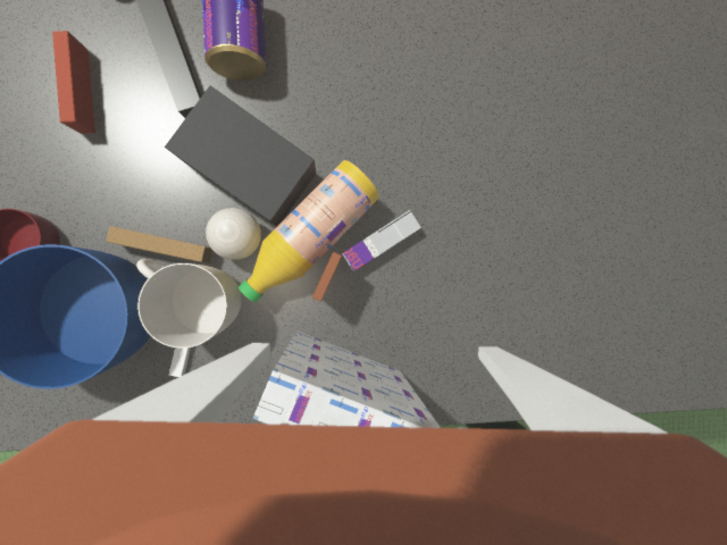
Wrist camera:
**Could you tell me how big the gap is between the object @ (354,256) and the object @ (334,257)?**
about 0.5 cm

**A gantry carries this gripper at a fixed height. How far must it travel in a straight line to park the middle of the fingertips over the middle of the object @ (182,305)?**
about 18.5 cm

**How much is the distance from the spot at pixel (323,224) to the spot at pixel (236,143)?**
about 14.4 cm

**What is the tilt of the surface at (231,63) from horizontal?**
about 90 degrees

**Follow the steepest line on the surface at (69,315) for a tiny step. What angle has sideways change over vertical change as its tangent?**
about 90 degrees

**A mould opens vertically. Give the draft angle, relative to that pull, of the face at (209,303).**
about 90 degrees

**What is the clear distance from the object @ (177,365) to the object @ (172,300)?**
about 1.0 cm

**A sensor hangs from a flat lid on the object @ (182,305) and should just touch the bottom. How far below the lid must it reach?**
about 7.6 cm

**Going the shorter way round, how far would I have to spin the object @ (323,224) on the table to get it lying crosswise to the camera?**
about 46 degrees

